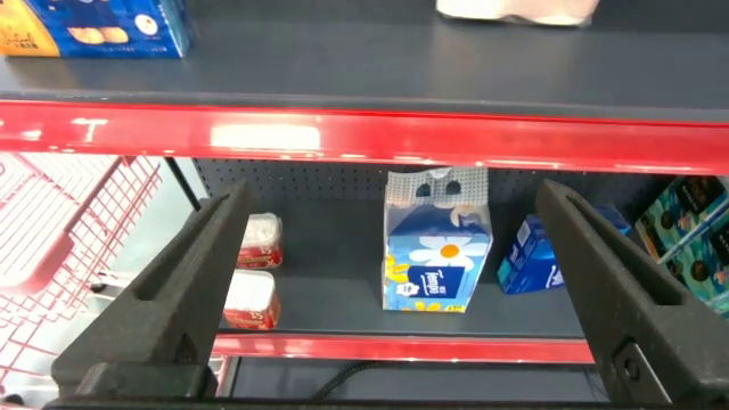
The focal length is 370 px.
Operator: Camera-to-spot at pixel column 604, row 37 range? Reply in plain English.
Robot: The camera depth at the spot at pixel column 604, row 37 is 365 mm.
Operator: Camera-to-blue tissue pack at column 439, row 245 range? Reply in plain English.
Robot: The camera depth at the blue tissue pack at column 439, row 245 is 483 mm.
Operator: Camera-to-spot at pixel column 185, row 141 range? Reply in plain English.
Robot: The camera depth at the spot at pixel column 185, row 141 is 286 mm.
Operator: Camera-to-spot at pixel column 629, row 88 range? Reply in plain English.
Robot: The camera depth at the spot at pixel column 629, row 88 is 299 mm.
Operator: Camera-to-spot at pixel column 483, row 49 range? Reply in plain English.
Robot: The camera depth at the spot at pixel column 483, row 49 is 343 mm.
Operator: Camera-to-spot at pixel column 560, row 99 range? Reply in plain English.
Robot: The camera depth at the spot at pixel column 560, row 99 is 285 mm.
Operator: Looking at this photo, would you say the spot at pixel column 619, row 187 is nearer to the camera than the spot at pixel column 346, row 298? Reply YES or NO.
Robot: NO
